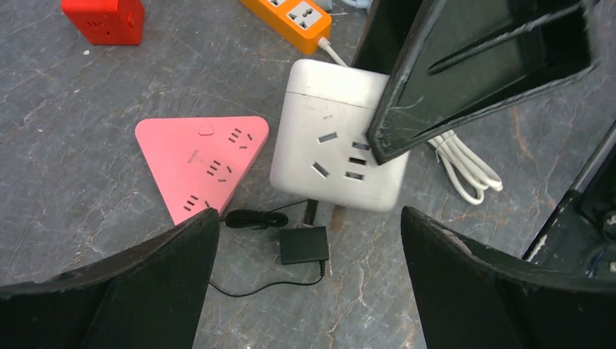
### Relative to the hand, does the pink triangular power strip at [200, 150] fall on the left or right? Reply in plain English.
Measured against the claw, the pink triangular power strip at [200, 150] lies left.

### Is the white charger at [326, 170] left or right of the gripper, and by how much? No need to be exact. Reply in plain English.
With respect to the gripper tips, the lateral displacement of the white charger at [326, 170] is 8 mm to the right.

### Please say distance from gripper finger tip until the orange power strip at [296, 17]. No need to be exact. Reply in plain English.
Right now, the orange power strip at [296, 17] is 326 mm from the gripper tips.

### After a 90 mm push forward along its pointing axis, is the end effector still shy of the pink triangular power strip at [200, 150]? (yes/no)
yes

